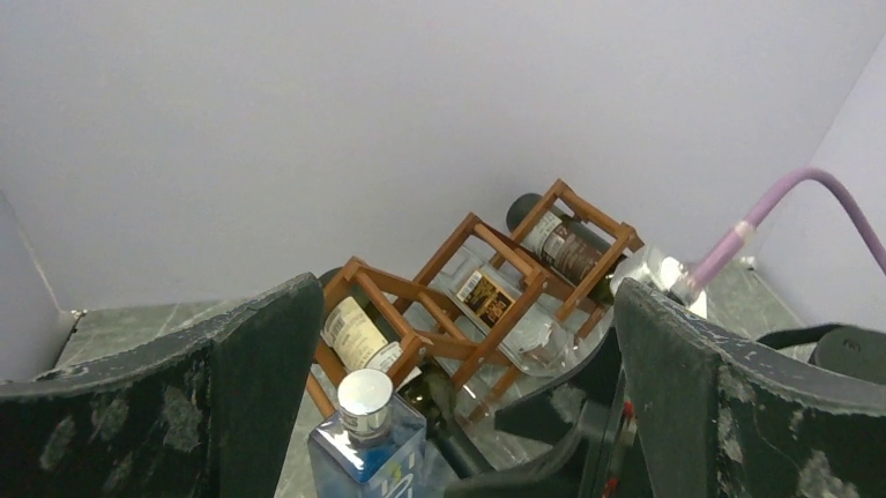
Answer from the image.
Prompt: Which sideways move, left or right, lines the gripper up with the dark bottle at pixel (362, 336)?
1: right
2: left
Response: 2

Prompt: Is the Euclidean distance from the gripper fingertips to the blue bottle at pixel (365, 445) at most 10 cm?
1: No
2: Yes
Response: 1

Prompt: Quick one: left or right to back the gripper off from the silver cap at pixel (365, 388)?
1: left
2: right
Response: 2

Prompt: In image coordinates, must the blue bottle at pixel (365, 445) move up or down to reach the dark bottle at pixel (362, 336)?
1: up
2: down
Response: 1

Prompt: Seen from the camera, does the dark bottle at pixel (362, 336) appear farther or closer than the blue bottle at pixel (365, 445)?
1: closer
2: farther
Response: 2

